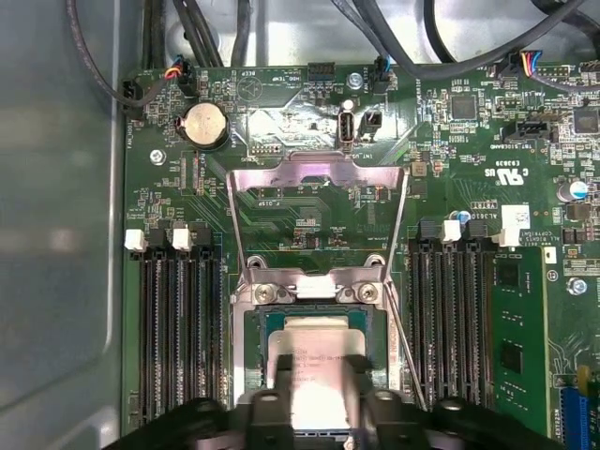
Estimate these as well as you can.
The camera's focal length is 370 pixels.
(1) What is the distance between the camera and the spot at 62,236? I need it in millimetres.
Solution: It's roughly 136 millimetres from the lens.
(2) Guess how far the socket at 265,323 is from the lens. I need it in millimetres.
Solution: Looks like 165 millimetres.
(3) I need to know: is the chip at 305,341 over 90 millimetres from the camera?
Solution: Yes
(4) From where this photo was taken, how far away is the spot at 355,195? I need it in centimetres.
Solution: It's about 18 centimetres away.
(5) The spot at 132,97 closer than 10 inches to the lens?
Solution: Yes
